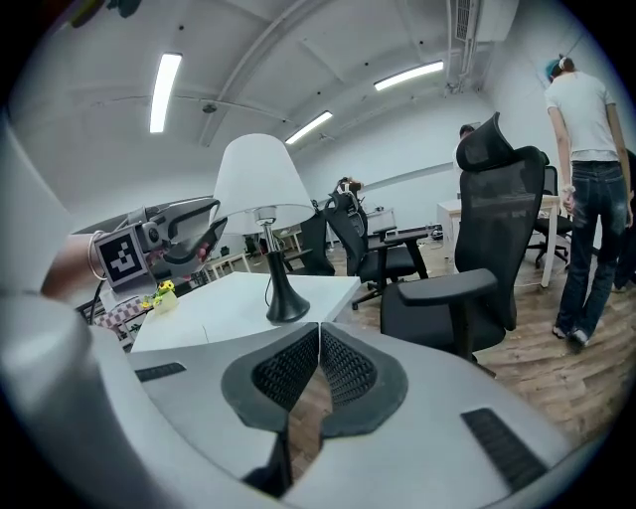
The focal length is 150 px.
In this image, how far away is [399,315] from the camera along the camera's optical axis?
572mm

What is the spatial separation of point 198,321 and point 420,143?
4.15 m

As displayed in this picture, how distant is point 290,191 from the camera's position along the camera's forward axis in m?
0.23

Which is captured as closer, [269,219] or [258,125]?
[269,219]

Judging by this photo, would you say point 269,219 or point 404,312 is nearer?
point 269,219

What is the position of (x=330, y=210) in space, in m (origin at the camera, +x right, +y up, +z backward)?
(0.081, 0.313, -1.140)

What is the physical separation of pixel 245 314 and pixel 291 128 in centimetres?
397.0

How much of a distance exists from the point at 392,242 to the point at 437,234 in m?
2.34

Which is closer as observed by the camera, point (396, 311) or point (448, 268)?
point (396, 311)

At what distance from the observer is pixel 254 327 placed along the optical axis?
284 millimetres

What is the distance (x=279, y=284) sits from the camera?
29.7cm

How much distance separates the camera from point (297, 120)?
2.71 meters

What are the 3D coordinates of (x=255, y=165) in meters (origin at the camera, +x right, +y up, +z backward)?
(-0.099, 0.132, -0.206)

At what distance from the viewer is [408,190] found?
3.04m

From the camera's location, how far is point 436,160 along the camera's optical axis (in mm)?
2435

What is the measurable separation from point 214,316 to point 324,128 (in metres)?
4.19

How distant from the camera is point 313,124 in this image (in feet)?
7.81
